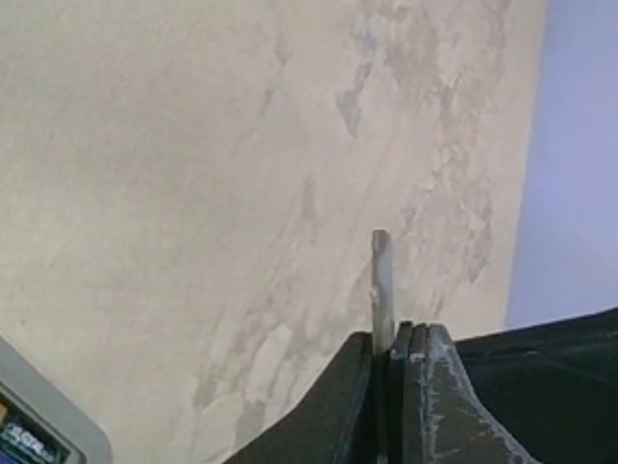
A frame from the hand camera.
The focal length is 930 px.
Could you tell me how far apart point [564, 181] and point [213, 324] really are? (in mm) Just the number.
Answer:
512
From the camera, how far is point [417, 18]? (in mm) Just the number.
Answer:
558
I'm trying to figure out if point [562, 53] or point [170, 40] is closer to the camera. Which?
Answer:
point [170, 40]
